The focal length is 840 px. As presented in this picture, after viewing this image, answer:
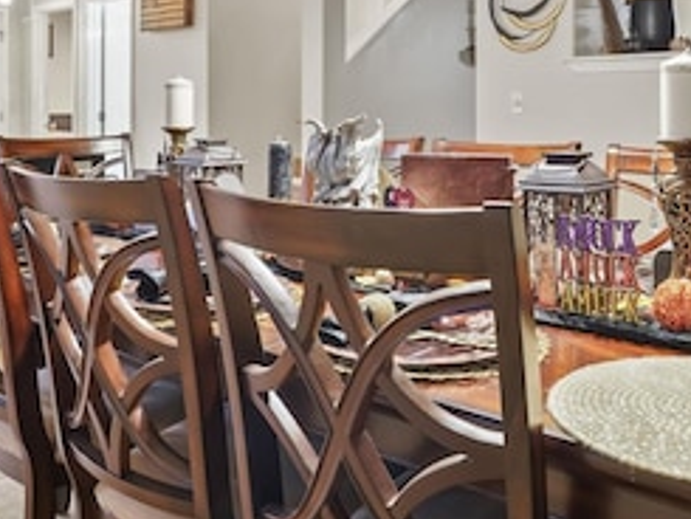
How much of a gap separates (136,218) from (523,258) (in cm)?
56

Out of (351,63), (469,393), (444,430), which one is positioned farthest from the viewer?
(351,63)

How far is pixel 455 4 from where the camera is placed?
6.38 meters

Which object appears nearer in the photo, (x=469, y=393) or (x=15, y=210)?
(x=469, y=393)

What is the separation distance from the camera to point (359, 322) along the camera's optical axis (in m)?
0.89

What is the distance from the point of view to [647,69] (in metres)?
3.71

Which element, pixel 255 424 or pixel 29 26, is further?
pixel 29 26

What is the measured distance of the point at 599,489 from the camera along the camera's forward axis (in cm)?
98

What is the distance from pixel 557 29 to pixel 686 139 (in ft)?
9.12

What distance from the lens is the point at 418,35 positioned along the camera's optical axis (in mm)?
6203

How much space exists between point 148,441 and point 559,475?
61 cm

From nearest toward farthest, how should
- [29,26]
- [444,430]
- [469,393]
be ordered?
1. [444,430]
2. [469,393]
3. [29,26]

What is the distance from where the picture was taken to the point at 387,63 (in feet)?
19.8

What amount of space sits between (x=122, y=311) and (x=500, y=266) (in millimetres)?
711

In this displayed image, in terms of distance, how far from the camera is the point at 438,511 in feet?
4.33

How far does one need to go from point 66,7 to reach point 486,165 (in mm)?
7034

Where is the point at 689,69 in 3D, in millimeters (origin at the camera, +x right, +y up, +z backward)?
(601, 331, -1388)

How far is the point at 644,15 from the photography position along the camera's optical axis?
3.77 meters

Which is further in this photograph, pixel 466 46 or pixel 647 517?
pixel 466 46

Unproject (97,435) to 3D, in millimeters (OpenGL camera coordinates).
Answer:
(-385, -267, -1422)

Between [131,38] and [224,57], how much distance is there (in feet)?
3.74

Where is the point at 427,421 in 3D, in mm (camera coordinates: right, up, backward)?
(87, -160, -889)

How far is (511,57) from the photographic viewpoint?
4224 millimetres
